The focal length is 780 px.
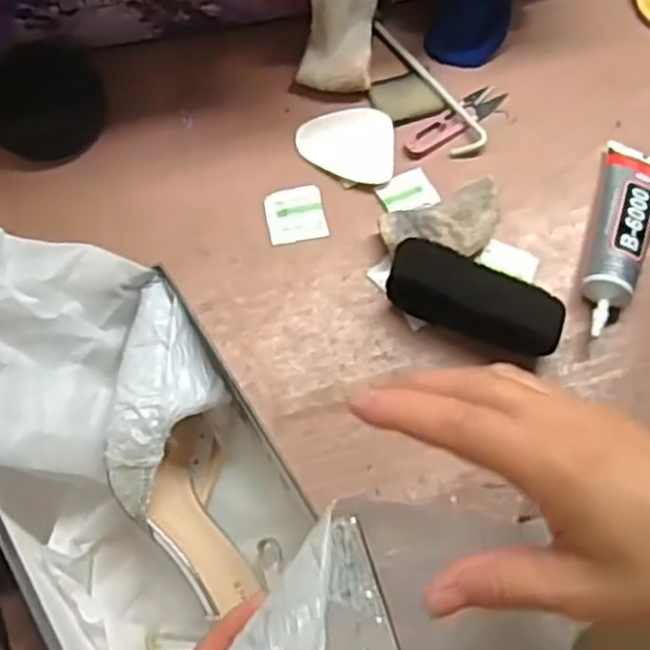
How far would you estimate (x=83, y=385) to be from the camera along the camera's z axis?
19.15 inches

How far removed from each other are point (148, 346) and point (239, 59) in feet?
0.994

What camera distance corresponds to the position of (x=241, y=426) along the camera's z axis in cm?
52.1

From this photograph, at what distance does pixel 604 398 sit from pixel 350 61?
0.337 metres

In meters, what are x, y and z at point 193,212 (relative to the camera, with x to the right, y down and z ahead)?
(-0.103, -0.090, 0.618)

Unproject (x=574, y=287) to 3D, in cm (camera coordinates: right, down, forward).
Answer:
(19.3, -2.9, 59.1)

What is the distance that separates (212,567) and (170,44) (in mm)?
437

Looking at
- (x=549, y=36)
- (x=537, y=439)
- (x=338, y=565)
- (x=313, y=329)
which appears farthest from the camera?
(x=549, y=36)

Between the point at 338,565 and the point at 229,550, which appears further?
the point at 229,550

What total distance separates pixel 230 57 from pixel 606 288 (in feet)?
1.206

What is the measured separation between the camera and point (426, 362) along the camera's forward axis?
57.2 centimetres

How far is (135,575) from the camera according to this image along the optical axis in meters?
0.509

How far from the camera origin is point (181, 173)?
0.631m

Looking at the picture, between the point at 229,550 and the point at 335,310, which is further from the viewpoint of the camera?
the point at 335,310

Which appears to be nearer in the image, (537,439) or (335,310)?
(537,439)

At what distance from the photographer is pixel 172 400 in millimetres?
469

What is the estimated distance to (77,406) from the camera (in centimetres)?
47.9

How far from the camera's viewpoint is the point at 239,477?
1.691 ft

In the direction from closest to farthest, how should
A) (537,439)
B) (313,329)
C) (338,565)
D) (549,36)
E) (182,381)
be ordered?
(537,439), (338,565), (182,381), (313,329), (549,36)

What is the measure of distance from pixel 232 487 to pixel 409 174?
28.3cm

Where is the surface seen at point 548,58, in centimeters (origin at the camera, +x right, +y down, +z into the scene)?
(19.5, -23.1, 65.8)

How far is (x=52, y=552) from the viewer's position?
19.11 inches
